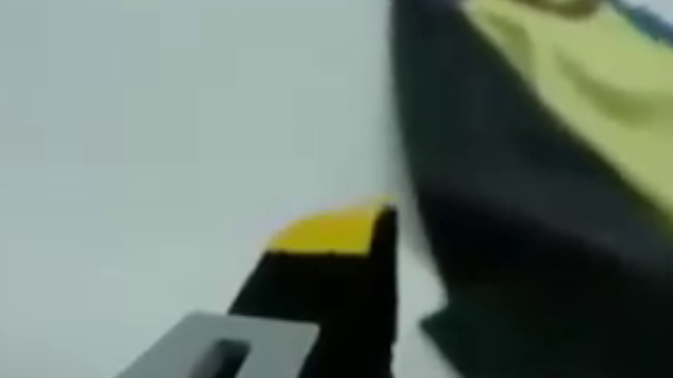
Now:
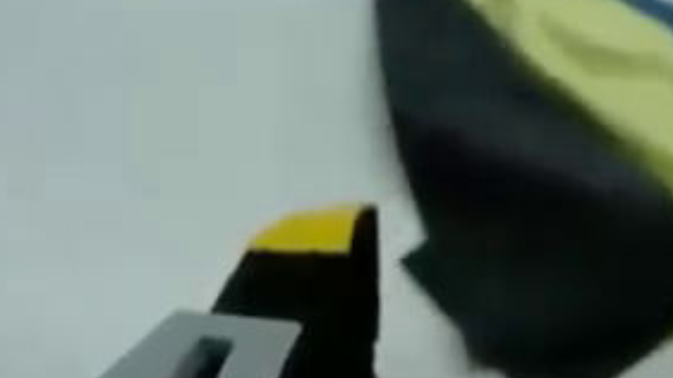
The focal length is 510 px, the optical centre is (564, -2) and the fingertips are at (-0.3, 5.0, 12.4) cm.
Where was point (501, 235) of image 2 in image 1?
[516, 290]
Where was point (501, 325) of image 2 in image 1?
out of view
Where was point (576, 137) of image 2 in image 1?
[588, 184]
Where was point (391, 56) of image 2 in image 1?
[406, 91]
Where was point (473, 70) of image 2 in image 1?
[486, 110]
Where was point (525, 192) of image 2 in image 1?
[542, 251]
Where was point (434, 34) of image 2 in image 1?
[449, 70]
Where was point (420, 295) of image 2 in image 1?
[435, 355]
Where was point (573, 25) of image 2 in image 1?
[589, 63]
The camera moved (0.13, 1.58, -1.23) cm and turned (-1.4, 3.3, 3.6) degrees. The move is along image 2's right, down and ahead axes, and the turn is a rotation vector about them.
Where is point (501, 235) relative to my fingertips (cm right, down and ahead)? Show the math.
Same point in image 1: (516, 290)
Lens distortion: too large to triangulate
Depth by eye ≈ 18.5 cm
Right of the camera ≈ -2.5 cm
Down from the camera ≈ 9.4 cm
Offset = (right, down, depth) − fingertips = (-2.5, 9.4, 18.5) − (-0.3, 5.0, 12.4) = (-2.2, 4.4, 6.1) cm
If I closed now, would that point be between the fingertips? no
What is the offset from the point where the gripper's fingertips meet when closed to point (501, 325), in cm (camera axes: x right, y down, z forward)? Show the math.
Same point in image 1: out of view, so can't triangulate
Depth by eye ≈ 15.8 cm
Right of the camera ≈ -2.3 cm
Down from the camera ≈ 12.0 cm
Offset = (right, down, depth) − fingertips = (-2.3, 12.0, 15.8) − (-0.3, 5.0, 12.4) = (-2.0, 7.0, 3.4) cm
If I closed now, would that point be between the fingertips? no
